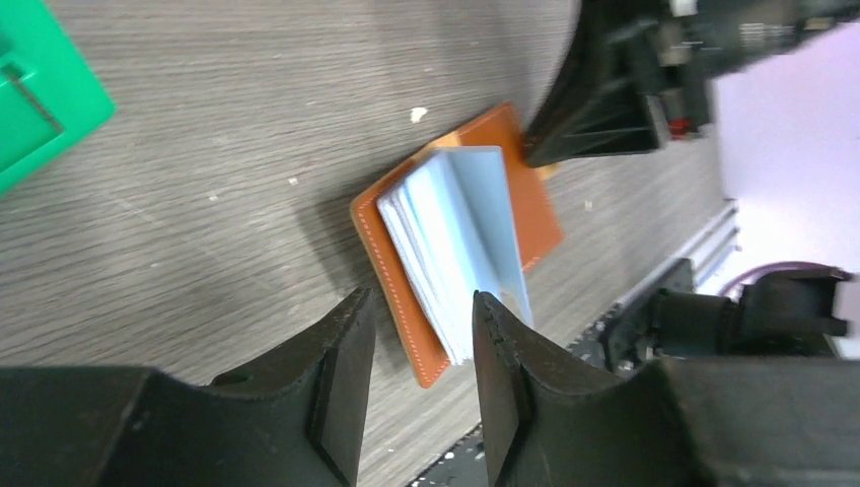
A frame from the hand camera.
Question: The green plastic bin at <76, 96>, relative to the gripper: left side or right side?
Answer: Left, no doubt.

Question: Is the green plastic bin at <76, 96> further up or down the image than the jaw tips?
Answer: In the image, the green plastic bin at <76, 96> appears further up.

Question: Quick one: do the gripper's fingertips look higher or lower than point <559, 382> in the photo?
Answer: The gripper's fingertips are higher in the photo.

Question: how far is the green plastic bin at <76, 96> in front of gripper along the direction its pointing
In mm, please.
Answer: 22 mm forward.

